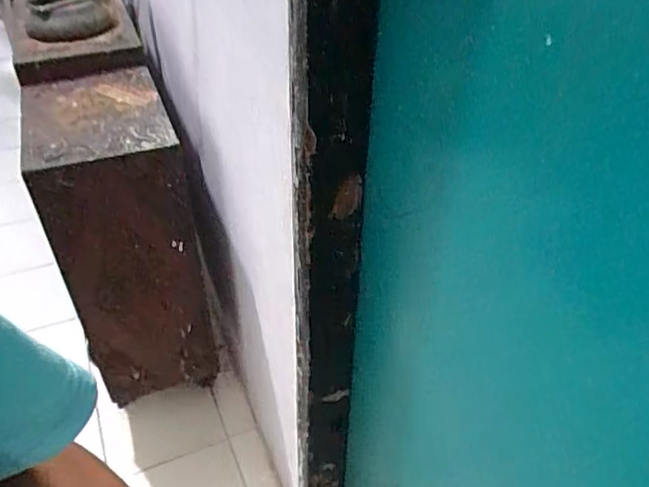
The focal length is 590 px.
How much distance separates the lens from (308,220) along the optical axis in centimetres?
76.5

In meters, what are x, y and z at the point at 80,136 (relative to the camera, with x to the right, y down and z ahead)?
(-0.466, -0.205, 1.132)

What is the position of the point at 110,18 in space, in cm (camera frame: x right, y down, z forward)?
(-52.0, -54.5, 143.8)

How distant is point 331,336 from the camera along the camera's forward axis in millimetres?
890

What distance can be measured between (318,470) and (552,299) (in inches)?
20.56

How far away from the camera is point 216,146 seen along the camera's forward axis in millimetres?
1472

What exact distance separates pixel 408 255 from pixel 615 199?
0.834ft

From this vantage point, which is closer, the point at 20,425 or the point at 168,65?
the point at 20,425

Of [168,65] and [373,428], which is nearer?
[373,428]

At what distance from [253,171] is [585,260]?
0.886 meters

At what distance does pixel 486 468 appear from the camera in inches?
37.45

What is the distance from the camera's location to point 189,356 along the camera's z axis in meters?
1.436

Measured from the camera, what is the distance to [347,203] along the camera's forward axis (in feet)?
2.413

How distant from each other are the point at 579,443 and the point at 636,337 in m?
0.217

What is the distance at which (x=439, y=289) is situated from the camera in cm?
82.4

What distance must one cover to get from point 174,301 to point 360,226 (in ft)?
2.161

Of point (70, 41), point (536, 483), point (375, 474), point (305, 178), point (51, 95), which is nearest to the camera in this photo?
point (305, 178)

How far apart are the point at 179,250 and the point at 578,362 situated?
0.779 m

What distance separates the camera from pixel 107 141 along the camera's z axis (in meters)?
1.116

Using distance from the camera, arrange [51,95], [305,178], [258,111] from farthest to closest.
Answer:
[51,95]
[258,111]
[305,178]

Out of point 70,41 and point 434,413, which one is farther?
point 70,41

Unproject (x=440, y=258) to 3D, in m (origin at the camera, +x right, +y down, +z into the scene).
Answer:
(0.152, 0.020, 0.779)

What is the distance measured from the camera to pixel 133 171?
1.079 metres
